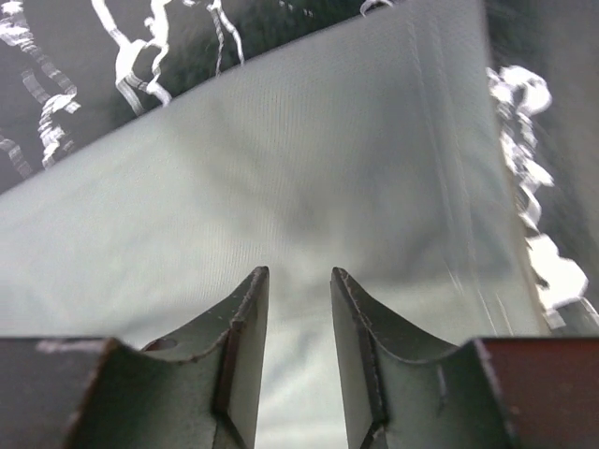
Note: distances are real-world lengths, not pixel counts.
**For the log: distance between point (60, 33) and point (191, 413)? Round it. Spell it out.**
Seven inches.

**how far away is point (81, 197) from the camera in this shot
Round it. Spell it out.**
Seven inches.

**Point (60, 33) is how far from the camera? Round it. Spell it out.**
Six inches.

